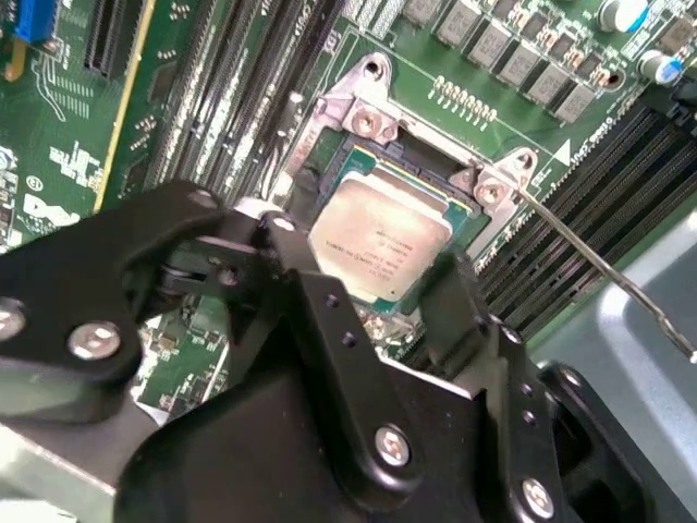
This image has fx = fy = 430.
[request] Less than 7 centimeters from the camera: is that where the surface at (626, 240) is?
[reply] Nope.
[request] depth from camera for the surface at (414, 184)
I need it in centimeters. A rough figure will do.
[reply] 14 centimeters.
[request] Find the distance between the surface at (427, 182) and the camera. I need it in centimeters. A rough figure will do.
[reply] 14 centimeters.
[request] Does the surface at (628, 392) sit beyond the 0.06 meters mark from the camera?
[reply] Yep.
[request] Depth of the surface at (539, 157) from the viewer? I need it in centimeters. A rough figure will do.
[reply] 14 centimeters.
